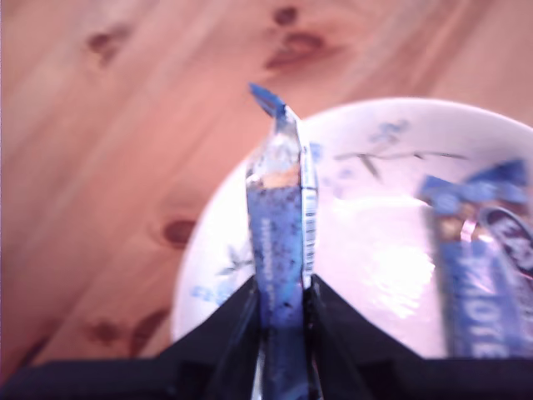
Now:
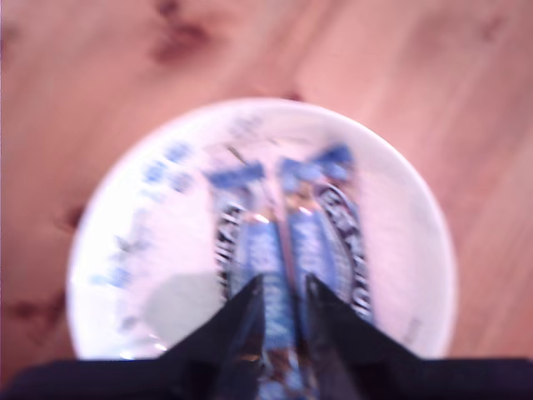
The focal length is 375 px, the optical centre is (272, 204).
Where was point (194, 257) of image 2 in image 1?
hidden
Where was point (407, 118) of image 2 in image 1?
out of view
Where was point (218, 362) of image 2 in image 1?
on the gripper
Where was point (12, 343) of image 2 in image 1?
hidden
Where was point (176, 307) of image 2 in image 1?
hidden
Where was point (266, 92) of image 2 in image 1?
hidden
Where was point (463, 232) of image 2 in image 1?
out of view
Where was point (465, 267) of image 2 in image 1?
out of view
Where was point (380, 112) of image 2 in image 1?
out of view
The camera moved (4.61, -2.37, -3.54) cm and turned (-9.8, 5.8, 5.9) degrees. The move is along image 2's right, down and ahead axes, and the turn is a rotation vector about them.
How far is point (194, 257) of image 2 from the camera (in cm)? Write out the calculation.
Same point in image 1: hidden, so can't triangulate
Depth by eye ≈ 22.3 cm
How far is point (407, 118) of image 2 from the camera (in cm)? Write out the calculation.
Same point in image 1: out of view, so can't triangulate
Depth by eye ≈ 23.0 cm
